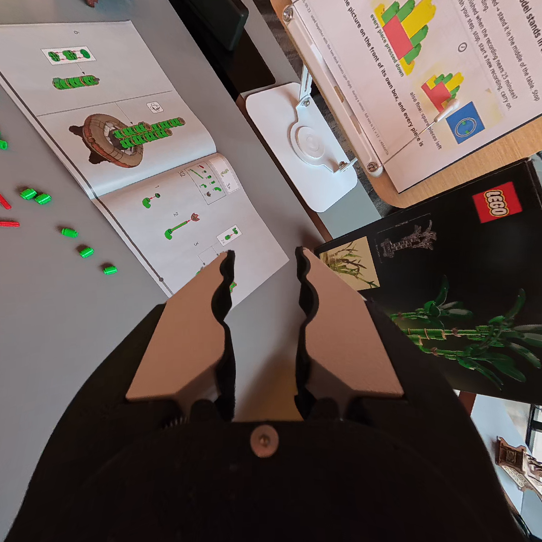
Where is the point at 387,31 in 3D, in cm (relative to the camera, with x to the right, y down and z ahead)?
(11.9, -24.5, 25.2)

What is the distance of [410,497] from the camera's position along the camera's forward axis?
0.042 m

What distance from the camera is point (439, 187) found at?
0.289 metres

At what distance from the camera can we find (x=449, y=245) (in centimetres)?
22.6

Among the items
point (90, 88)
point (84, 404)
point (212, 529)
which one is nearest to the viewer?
point (212, 529)

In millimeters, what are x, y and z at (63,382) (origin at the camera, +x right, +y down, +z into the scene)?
(-194, 105, 222)

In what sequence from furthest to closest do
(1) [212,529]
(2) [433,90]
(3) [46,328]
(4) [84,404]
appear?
(2) [433,90] → (3) [46,328] → (4) [84,404] → (1) [212,529]

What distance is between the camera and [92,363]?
23.5 centimetres

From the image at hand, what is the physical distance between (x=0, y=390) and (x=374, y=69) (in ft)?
1.557

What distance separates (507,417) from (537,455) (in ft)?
9.605

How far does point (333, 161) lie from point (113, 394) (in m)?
0.500

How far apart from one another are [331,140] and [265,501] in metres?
0.544

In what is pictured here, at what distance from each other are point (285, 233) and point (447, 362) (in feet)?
0.853

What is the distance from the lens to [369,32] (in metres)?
0.257

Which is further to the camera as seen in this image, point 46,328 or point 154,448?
point 46,328

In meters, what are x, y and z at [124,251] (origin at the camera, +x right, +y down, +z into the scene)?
(-0.164, -0.021, 0.269)

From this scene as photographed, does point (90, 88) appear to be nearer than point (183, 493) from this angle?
No

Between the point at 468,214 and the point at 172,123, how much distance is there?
0.351 metres

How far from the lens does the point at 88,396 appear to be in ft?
0.202

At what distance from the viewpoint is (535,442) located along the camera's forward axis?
227.4cm

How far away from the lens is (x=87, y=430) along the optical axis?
55 mm

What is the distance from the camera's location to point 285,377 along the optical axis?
13.28 inches

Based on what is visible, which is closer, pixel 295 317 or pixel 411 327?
pixel 411 327
